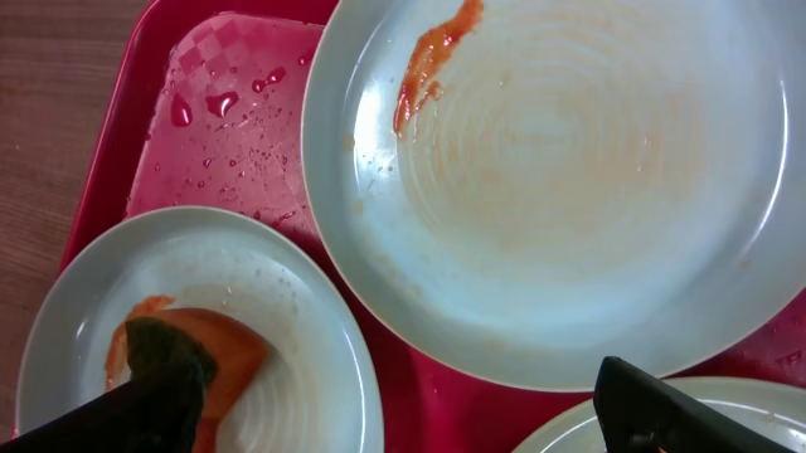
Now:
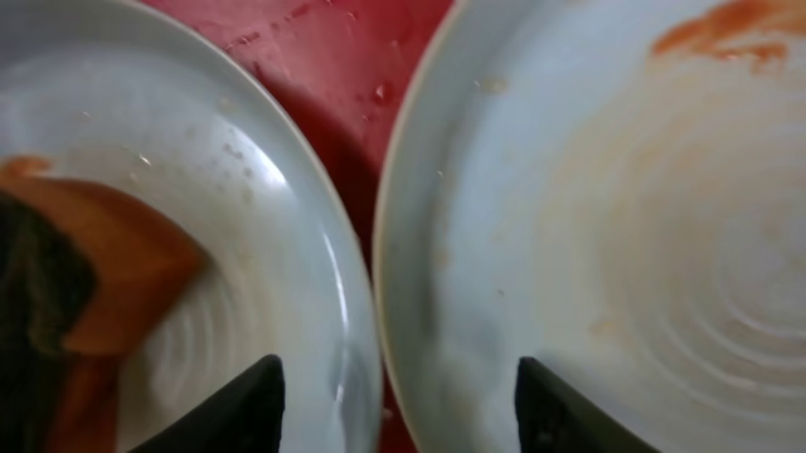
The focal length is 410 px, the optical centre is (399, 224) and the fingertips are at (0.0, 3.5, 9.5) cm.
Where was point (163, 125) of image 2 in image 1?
[241, 269]
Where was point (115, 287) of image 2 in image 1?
[226, 373]
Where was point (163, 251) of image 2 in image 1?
[248, 347]
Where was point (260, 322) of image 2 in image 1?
[307, 388]
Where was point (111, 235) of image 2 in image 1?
[220, 340]
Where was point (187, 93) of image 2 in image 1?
[253, 250]
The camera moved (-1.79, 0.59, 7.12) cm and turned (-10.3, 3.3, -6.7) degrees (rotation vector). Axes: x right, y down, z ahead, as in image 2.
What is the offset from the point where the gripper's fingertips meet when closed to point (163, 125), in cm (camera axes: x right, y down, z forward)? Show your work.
In image 1: (241, 269)
Lens distortion: small
Corrected for the turn = (241, 269) rotated by (10.3, -3.3, 6.7) degrees = (213, 175)
Shift in x = 213 - 163 = 50 px
Pixels from centre = 213 - 399 = -186 px
Depth = (focal length * move right - pixels from centre * move ahead) / shift = (410 * (-1.79) - (-186) * 7.12) / 50 = (-733.9 - (-1324.32)) / 50 = 590.42 / 50 = 11.8 cm
Right of the camera = (x - centre x) * depth / focal length = (163 - 399) * 11.8 / 410 = -6.8 cm
Down from the camera = (y - centre y) * depth / focal length = (125 - 224) * 11.8 / 410 = -2.8 cm
From the fingertips = (right, down, depth) - fingertips = (-6.8, -2.8, 11.8) - (0.0, 3.5, 9.5) = (-6.8, -6.3, 2.3) cm
Between the fingers? no
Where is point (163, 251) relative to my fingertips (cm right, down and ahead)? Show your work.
In image 1: (248, 347)
Lens distortion: small
Corrected for the turn = (248, 347) rotated by (10.3, -3.3, 6.7) degrees = (217, 253)
Shift in x = 217 - 163 = 54 px
Pixels from centre = 217 - 399 = -182 px
Depth = (focal length * move right - pixels from centre * move ahead) / shift = (410 * (-1.79) - (-182) * 7.12) / 54 = (-733.9 - (-1295.84)) / 54 = 561.94 / 54 = 10.4 cm
Right of the camera = (x - centre x) * depth / focal length = (163 - 399) * 10.4 / 410 = -6.0 cm
Down from the camera = (y - centre y) * depth / focal length = (251 - 224) * 10.4 / 410 = 0.7 cm
From the fingertips = (right, down, depth) - fingertips = (-6.0, 0.7, 10.4) - (0.0, 3.5, 9.5) = (-6.0, -2.8, 0.9) cm
Between the fingers? no
